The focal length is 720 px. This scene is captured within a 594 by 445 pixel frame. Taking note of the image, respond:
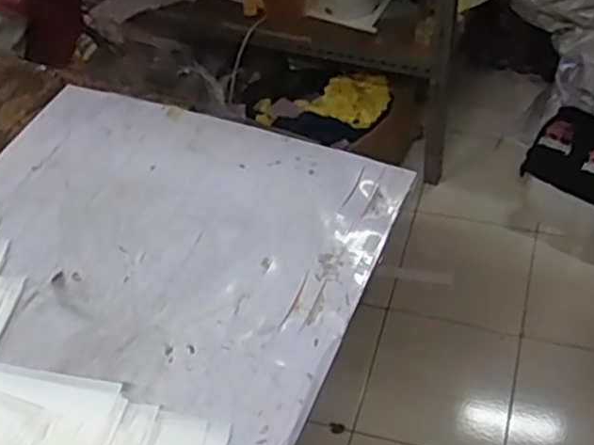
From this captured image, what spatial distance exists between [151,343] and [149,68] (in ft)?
4.80

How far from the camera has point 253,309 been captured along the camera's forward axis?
26.75 inches

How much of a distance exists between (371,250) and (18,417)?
352 mm

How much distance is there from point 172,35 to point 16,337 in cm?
136.7

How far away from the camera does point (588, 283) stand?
1.65m

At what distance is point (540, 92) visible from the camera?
207.5 cm

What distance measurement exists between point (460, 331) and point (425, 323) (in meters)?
0.08

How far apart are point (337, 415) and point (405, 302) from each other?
32.2cm

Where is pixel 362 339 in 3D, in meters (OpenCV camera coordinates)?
(0.147, 0.259, 1.577)

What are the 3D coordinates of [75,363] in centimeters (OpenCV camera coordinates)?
(-19.6, 12.6, 65.4)

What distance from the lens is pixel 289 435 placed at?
0.60 meters

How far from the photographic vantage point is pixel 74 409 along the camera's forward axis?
0.61 meters

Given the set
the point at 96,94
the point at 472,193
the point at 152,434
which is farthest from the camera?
the point at 472,193

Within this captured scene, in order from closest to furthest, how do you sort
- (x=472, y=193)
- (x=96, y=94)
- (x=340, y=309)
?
(x=340, y=309) → (x=96, y=94) → (x=472, y=193)

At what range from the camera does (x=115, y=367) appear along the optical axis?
2.124 ft

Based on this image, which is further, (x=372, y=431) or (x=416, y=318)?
(x=416, y=318)

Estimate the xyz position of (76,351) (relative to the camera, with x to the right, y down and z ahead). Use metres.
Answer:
(-0.197, 0.116, 0.661)

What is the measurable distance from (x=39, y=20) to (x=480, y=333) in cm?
109.5

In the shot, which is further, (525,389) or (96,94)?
(525,389)

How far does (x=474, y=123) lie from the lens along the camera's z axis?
2.05 metres

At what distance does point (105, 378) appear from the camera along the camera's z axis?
0.64 metres

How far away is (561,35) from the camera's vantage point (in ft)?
5.44

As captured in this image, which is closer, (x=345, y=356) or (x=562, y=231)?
(x=345, y=356)
